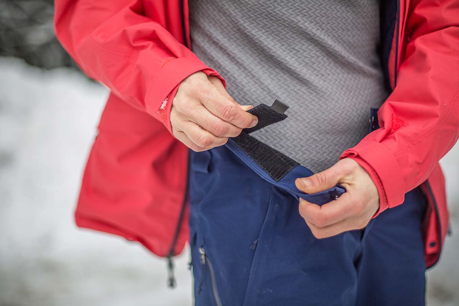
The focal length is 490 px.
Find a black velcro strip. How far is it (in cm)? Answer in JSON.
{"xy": [265, 156], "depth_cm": 72.3}
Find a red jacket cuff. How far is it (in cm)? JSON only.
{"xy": [170, 96], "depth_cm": 69.3}
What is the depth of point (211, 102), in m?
0.661
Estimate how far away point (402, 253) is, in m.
0.810
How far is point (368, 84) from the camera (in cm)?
82.4
